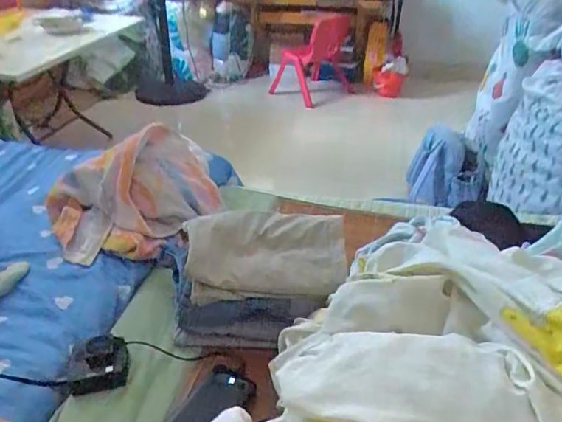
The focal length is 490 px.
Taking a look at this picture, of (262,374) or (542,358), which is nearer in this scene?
(542,358)

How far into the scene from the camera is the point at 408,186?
2.001 m

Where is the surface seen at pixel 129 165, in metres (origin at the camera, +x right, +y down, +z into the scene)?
(-0.300, -0.090, 0.961)

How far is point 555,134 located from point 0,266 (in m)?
1.520

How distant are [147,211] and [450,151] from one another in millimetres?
1366

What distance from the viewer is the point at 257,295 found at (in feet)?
2.390

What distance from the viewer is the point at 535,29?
2.020 metres

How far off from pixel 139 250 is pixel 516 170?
1312 millimetres

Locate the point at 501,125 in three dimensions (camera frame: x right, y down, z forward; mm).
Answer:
(973, -379, 2140)

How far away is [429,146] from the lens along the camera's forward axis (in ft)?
6.331

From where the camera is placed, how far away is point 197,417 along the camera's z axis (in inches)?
26.35

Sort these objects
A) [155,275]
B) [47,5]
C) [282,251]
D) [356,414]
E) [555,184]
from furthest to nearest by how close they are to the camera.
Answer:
[47,5]
[555,184]
[155,275]
[282,251]
[356,414]

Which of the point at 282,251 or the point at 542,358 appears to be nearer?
the point at 542,358

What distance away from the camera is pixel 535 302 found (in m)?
0.509

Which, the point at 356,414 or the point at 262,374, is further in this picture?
the point at 262,374

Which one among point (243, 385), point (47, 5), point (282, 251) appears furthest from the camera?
point (47, 5)

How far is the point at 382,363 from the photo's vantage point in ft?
1.384

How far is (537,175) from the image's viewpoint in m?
1.575

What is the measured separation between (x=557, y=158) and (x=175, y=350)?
4.311 feet

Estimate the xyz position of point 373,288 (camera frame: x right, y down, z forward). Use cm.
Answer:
(11.4, 9.5, 59.9)

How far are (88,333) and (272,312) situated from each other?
0.310 m

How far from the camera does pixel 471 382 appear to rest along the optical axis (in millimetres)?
403

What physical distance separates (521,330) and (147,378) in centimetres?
52.0
